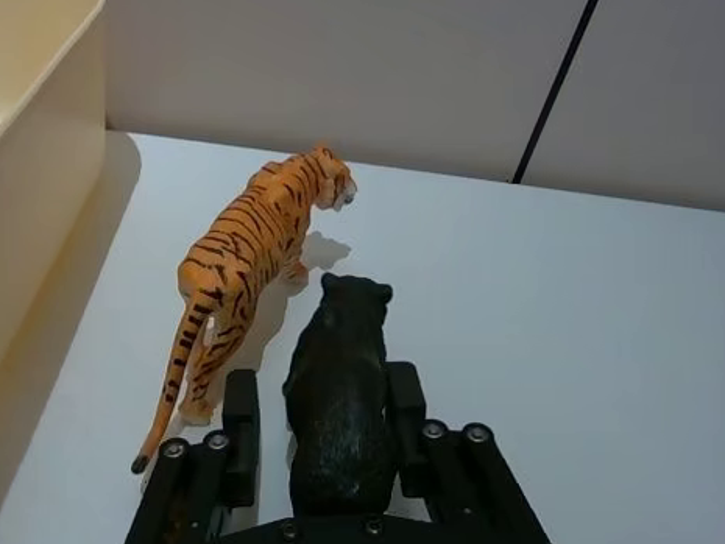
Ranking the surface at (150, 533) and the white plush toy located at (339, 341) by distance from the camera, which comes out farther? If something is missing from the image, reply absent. absent
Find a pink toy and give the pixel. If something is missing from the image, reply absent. absent
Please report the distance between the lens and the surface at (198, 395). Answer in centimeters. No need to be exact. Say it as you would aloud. eighteen centimetres
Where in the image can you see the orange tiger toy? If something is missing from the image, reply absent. (239, 250)
